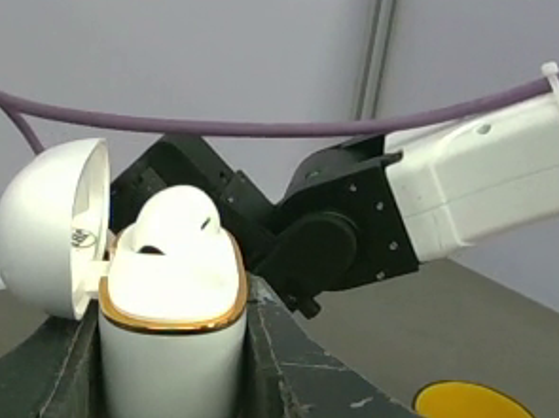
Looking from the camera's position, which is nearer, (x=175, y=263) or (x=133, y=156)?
(x=175, y=263)

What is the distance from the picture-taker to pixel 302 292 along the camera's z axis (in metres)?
0.369

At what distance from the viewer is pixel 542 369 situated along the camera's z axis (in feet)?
2.512

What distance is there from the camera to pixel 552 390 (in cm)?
73.6

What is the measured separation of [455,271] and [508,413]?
1.287 ft

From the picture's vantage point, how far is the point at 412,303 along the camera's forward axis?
85.4cm

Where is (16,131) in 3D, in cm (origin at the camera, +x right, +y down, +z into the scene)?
(-27.2, -8.1, 73.7)

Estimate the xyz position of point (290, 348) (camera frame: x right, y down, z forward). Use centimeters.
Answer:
(0.1, 2.0, 10.5)

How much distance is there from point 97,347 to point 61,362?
1.4 centimetres

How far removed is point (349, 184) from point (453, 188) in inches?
1.85

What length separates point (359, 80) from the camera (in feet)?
3.547

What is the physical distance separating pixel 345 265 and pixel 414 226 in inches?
1.45

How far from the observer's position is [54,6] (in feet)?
2.350

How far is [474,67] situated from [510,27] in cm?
6.5

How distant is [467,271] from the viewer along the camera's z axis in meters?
0.945

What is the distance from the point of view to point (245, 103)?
3.117 feet

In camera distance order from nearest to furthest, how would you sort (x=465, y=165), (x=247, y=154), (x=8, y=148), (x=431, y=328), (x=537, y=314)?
(x=465, y=165) < (x=8, y=148) < (x=431, y=328) < (x=537, y=314) < (x=247, y=154)

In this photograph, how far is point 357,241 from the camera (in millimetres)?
364

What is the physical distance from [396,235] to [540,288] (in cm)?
65.9

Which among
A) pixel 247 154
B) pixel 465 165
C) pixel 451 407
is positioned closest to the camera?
pixel 465 165

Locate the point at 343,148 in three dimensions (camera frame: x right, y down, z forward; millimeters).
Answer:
(34, -33, 410)

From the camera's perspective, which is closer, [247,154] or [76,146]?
[76,146]
